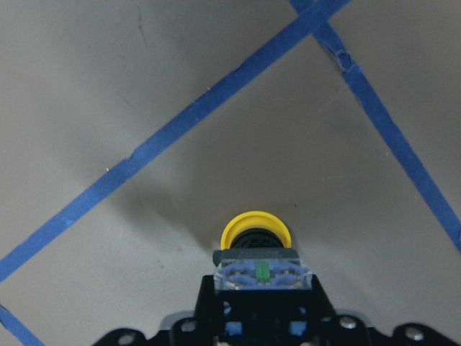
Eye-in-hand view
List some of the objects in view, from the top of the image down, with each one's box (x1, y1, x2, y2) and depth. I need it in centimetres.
- blue tape strip: [290, 0, 461, 252], 17.7 cm
- blue tape strip: [0, 0, 349, 283], 17.1 cm
- blue tape strip: [0, 306, 45, 346], 20.0 cm

